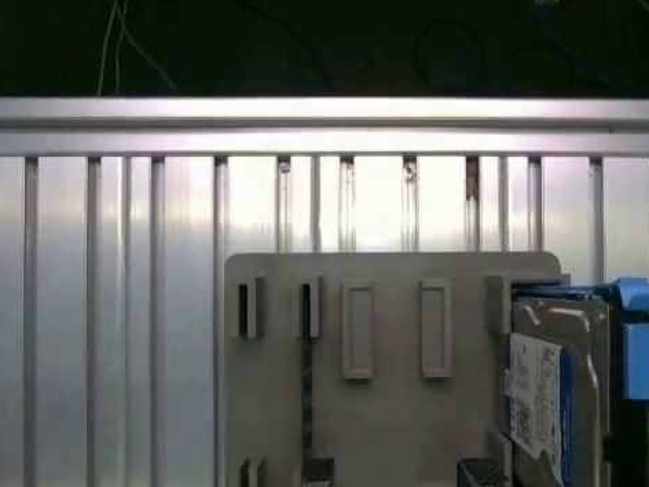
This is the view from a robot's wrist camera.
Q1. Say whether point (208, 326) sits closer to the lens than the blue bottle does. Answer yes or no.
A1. I can't spot any blue bottle.

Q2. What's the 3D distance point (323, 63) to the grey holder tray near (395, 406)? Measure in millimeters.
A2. 1002 millimetres.

